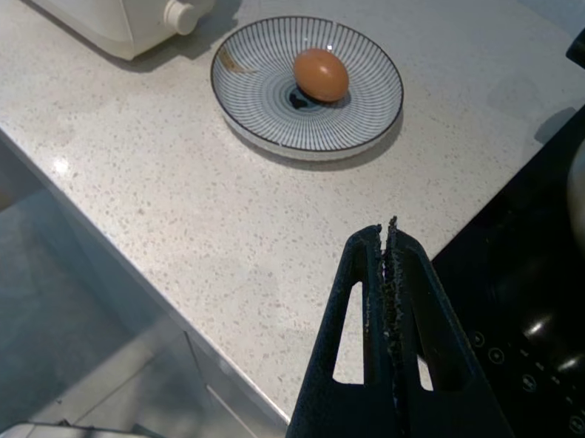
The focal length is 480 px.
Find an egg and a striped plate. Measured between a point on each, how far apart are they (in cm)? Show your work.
Egg: pixel (320, 75), depth ≈ 43.7 cm
Striped plate: pixel (252, 103), depth ≈ 44.9 cm
Offset in the image plane ≈ 6.8 cm
Depth offset = 44.9 - 43.7 = 1.2 cm
Distance = sqrt(offset in the image plane^2 + depth offset^2) = sqrt(6.8^2 + 1.2^2) = 6.9 cm
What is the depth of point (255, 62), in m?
0.472
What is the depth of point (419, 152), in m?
0.460
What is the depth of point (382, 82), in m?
0.484
